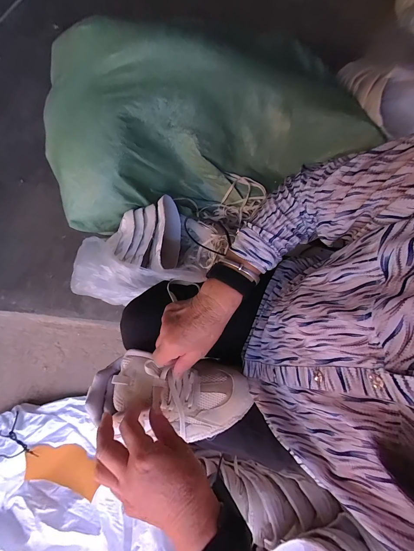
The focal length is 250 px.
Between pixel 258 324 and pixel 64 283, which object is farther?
pixel 64 283

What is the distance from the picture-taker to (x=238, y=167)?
33.27 inches

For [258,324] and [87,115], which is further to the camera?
[87,115]

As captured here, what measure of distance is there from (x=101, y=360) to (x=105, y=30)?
0.937m

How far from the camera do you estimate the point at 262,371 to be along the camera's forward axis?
390 millimetres

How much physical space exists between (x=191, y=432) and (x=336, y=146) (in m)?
0.889

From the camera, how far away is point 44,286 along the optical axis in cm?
86.9

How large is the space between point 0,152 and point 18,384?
0.941m

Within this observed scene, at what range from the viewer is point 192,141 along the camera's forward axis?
2.552 feet

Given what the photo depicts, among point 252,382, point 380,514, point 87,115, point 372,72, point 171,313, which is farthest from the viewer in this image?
point 372,72

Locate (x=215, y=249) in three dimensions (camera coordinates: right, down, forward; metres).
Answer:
(0.026, -0.080, 0.772)

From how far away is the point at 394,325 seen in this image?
199mm

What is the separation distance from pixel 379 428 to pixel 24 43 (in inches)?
72.65

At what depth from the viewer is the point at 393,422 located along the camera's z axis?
200mm

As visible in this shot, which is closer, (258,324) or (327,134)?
(258,324)

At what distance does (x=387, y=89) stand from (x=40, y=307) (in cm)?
127.2

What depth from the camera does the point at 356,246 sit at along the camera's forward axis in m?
0.250

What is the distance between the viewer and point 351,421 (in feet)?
0.738

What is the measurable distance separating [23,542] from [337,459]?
3.046 ft

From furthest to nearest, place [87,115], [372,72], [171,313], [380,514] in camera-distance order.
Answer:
[372,72] > [87,115] > [171,313] > [380,514]

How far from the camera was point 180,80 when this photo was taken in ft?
2.216

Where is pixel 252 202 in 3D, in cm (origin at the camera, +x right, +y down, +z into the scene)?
(15.5, -24.8, 84.1)

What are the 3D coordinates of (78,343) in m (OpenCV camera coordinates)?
(-0.428, 0.226, 0.830)
